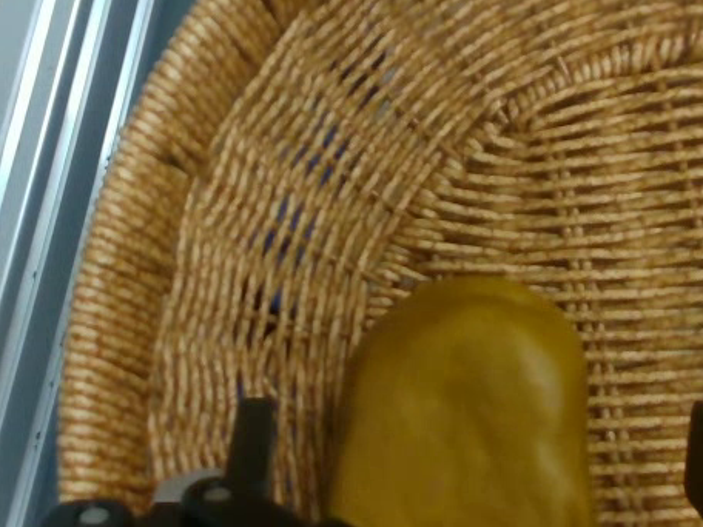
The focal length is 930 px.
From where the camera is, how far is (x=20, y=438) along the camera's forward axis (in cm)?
37.0

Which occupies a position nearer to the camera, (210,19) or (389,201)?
(210,19)

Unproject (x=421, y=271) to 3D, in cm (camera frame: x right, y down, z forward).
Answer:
(1.8, 0.2, 24.0)

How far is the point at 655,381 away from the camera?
8.77 inches

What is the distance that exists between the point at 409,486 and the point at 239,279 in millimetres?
66

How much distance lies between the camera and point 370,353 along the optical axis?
0.206 metres

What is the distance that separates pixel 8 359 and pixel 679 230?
0.834ft

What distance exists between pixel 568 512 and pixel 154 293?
9.6 cm

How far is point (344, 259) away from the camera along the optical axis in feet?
0.782

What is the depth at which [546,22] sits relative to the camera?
23.8 centimetres

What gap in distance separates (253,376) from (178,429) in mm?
28

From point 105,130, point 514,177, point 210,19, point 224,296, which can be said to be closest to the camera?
point 210,19

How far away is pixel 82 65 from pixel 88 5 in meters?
0.025

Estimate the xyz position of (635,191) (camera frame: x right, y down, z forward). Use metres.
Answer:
(0.070, -0.018, 0.234)

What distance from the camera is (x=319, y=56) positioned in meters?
0.223

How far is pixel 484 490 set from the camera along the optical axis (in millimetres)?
189

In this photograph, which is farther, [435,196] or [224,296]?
[435,196]

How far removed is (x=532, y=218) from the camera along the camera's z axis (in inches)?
9.39

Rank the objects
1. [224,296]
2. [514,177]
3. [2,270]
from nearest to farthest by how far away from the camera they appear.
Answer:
[224,296] → [514,177] → [2,270]

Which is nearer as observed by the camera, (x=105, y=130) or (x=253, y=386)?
(x=253, y=386)

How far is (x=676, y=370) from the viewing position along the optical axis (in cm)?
22.3

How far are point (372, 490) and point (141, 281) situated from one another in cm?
6.5

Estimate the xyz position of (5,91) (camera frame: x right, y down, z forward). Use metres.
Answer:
(-0.140, -0.070, 0.374)
